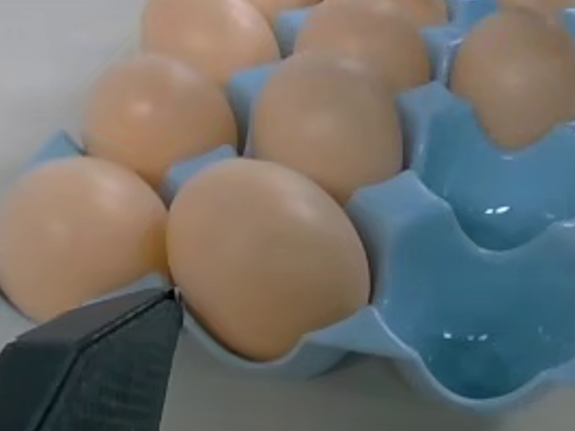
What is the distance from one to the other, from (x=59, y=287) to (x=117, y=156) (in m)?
0.049

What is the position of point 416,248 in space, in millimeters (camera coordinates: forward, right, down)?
(194, 30, 8)

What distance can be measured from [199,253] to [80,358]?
9.8 centimetres

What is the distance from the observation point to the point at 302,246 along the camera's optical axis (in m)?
0.174

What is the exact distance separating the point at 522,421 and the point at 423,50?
0.122 m

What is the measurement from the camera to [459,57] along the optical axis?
0.819 ft

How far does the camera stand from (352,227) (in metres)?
0.189

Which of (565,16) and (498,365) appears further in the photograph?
(565,16)

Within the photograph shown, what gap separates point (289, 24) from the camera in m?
0.286

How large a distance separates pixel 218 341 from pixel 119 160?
61 millimetres

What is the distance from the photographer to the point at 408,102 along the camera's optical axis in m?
0.235

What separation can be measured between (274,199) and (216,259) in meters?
0.018

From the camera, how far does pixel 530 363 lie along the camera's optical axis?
7.05 inches

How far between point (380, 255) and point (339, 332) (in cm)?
3.2

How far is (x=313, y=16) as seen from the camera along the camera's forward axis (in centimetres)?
26.0

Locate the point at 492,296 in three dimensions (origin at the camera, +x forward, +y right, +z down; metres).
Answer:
(0.194, 0.048, 0.019)

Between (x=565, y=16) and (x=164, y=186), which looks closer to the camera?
(x=164, y=186)

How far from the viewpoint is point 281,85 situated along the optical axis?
0.222 metres

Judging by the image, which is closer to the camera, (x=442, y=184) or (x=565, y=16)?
(x=442, y=184)

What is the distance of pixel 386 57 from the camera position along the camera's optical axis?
0.246 m

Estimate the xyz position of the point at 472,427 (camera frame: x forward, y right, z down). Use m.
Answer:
(0.183, 0.041, 0.047)
